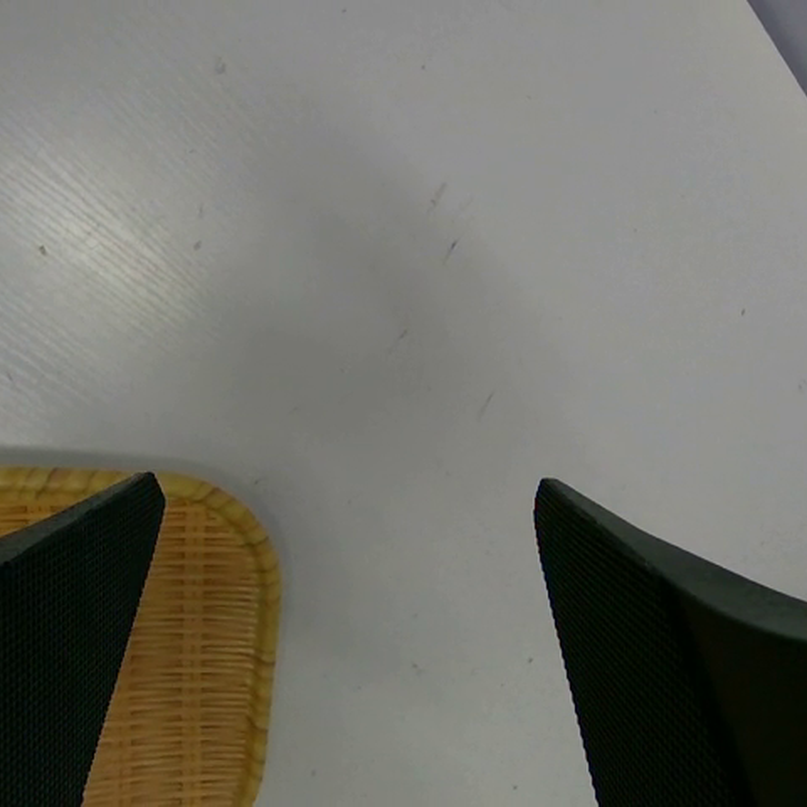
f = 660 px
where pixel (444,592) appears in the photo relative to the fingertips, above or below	below
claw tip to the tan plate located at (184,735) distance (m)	0.225
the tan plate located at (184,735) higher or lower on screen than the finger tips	lower
